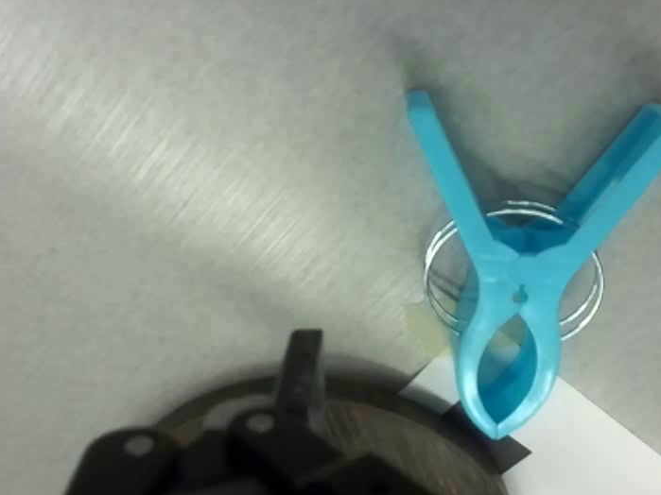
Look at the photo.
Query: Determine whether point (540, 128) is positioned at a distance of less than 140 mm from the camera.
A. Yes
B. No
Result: B
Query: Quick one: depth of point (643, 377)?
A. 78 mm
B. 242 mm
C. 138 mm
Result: B
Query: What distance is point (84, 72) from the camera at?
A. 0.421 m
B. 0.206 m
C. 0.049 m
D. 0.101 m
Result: B
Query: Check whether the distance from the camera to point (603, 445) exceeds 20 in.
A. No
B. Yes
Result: A
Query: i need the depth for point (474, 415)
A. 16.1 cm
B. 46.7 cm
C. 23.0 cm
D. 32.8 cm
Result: C
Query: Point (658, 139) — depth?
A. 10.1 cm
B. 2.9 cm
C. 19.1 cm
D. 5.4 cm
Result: C
